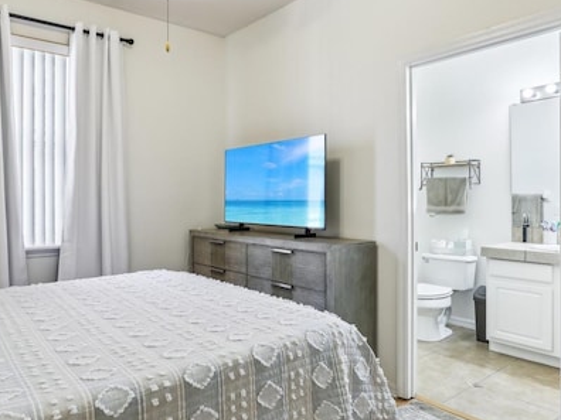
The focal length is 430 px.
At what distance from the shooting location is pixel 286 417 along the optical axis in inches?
55.3

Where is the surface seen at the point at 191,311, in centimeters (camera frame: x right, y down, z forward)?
(-38, 43, 178)

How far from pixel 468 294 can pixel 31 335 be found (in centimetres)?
399

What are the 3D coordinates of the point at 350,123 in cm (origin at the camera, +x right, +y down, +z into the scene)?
(47, -61, 313)

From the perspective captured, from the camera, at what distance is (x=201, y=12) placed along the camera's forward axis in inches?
140

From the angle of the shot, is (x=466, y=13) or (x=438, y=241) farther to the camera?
(x=438, y=241)

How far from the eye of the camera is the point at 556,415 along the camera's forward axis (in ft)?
8.95

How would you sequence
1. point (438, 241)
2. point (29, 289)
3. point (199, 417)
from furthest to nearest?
point (438, 241) → point (29, 289) → point (199, 417)

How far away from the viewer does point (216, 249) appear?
348 centimetres

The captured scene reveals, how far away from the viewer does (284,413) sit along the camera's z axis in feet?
4.58

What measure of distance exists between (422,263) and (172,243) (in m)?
2.48

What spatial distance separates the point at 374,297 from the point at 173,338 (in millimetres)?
1803

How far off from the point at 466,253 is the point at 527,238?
0.52m

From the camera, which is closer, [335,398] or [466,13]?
[335,398]

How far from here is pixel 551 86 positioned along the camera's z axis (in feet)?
12.6

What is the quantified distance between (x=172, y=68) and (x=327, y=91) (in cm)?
148

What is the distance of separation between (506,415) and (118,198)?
115 inches

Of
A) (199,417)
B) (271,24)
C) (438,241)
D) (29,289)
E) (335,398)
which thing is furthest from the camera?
(438,241)

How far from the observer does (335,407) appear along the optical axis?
1540 mm

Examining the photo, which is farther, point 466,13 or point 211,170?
point 211,170

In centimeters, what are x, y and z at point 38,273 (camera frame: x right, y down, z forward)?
(-184, 49, 301)

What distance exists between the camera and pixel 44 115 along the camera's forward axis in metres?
3.05

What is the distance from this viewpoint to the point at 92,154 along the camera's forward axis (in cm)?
317
